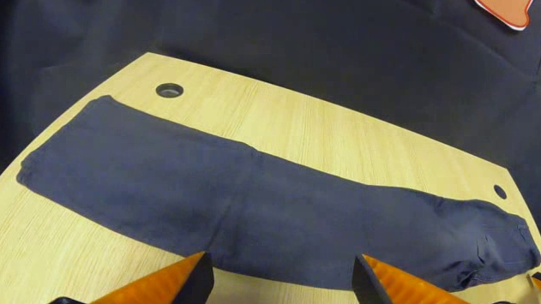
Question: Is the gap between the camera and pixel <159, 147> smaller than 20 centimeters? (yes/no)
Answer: No.

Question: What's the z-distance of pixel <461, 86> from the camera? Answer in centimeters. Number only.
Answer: 50.7

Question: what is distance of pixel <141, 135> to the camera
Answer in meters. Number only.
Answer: 0.398

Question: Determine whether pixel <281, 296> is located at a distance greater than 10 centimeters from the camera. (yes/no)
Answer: Yes.

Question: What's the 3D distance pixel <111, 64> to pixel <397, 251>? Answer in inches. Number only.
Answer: 32.1

